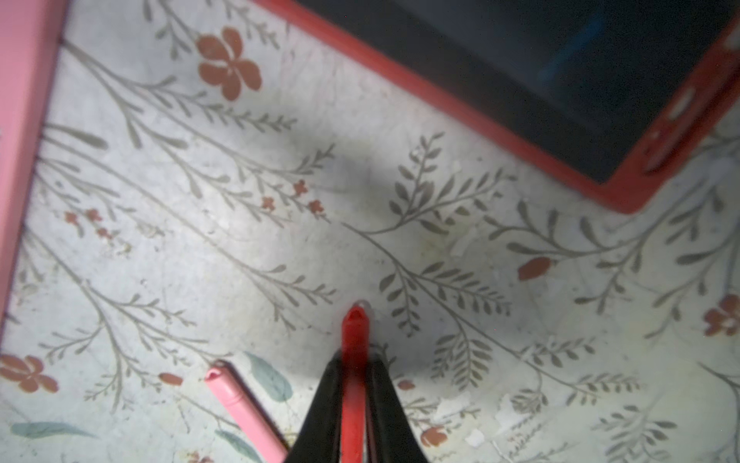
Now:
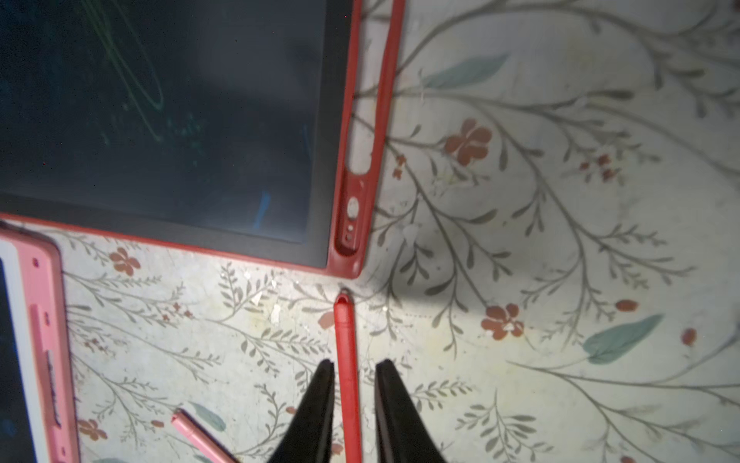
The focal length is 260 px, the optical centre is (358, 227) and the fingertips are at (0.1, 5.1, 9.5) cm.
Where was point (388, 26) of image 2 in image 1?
out of view
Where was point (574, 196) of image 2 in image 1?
out of view
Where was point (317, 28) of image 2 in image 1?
out of view
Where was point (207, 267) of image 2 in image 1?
[395, 131]
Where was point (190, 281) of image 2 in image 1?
[350, 147]
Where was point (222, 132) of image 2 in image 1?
out of view
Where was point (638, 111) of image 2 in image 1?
out of view
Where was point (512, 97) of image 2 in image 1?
out of view
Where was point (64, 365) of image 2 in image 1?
[6, 245]
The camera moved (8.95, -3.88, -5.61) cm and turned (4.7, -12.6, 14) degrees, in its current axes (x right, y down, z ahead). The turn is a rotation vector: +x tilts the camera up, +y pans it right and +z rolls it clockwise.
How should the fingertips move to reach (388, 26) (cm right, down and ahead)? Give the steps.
Same point in image 1: out of view, so can't triangulate
Depth: about 8.8 cm
Right of the camera: about 1.0 cm
Down from the camera: about -6.4 cm
From the fingertips = (right, down, depth) - fingertips = (1.0, -6.4, 8.8) - (0.1, 5.1, 9.5) = (0.9, -11.5, -0.7) cm
Between the fingers? no
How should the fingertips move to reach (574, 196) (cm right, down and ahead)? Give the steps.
Same point in image 1: out of view, so can't triangulate
Depth: about 9.9 cm
Right of the camera = (x - centre x) * depth / focal length = (574 - 358) * 9.9 / 260 = 8.2 cm
Down from the camera = (y - centre y) * depth / focal length = (196 - 227) * 9.9 / 260 = -1.2 cm
From the fingertips = (right, down, depth) - fingertips = (8.2, -1.2, 9.9) - (0.1, 5.1, 9.5) = (8.1, -6.3, 0.4) cm
Between the fingers? no
